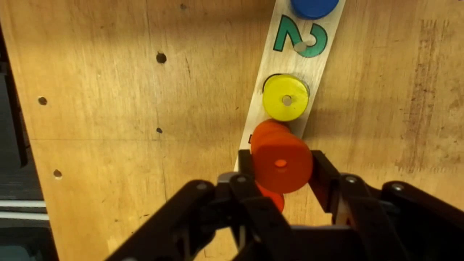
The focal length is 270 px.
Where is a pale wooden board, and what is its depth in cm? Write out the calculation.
Pixel: (284, 62)
Edges: (260, 66), (320, 81)
Apparent size = √((320 - 260)² + (81 - 66)²) = 62 px
Physical size ≈ 5.4 cm
Distance = focal length · physical size / apparent size = 270 · 5.4 / 62 = 23.5 cm
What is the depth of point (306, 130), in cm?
25.3
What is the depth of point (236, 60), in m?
0.238
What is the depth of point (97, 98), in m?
0.261
